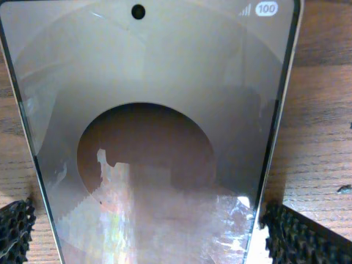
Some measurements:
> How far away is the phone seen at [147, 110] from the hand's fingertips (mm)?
45mm
